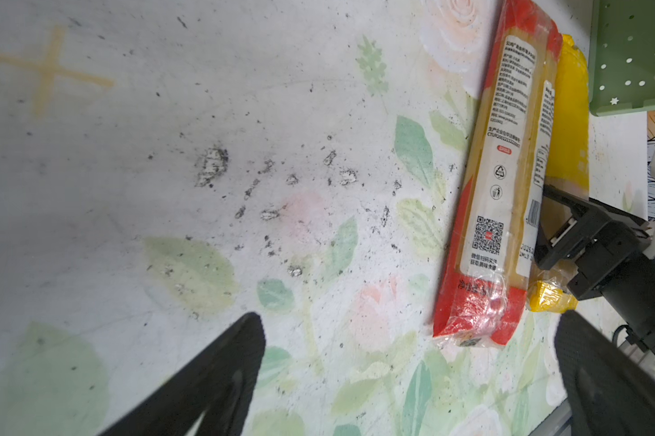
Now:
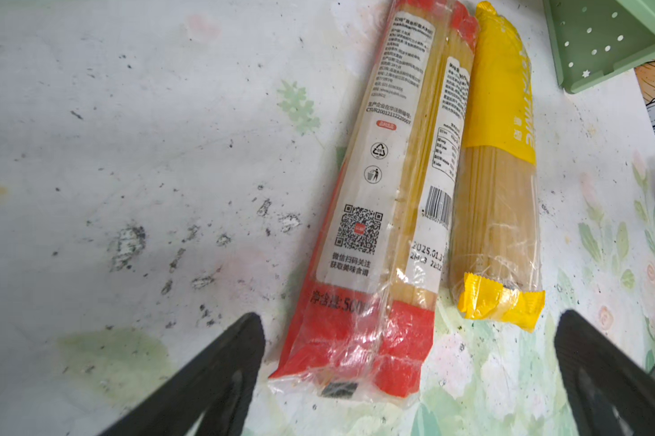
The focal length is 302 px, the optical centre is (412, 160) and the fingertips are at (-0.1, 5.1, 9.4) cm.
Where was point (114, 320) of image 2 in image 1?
[193, 232]
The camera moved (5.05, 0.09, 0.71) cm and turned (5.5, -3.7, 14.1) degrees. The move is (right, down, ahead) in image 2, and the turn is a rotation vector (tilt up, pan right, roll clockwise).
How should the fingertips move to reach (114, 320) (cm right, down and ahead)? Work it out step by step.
Match in image 1: (193, 232)
Lens distortion: small
With the camera's turn undone = (193, 232) rotated by (-5.5, 3.7, -14.1) degrees = (241, 309)
Disparity in x = 241 − 114 = 127 px
Pixels from centre = 241 − 412 = -171 px
Depth = (focal length × move right − pixels from centre × move ahead) / disparity = (302 × 5.05 − (-171) × 0.71) / 127 = (1525.1 − (-121.41)) / 127 = 1646.51 / 127 = 13.0 cm
Right of the camera ≈ -12.8 cm
Down from the camera ≈ 6.5 cm
Offset = (right, down, depth) − fingertips = (-12.8, 6.5, 13.0) − (-0.1, 5.1, 9.4) = (-12.7, 1.4, 3.6) cm
If I closed now, would that point be between the fingertips? no
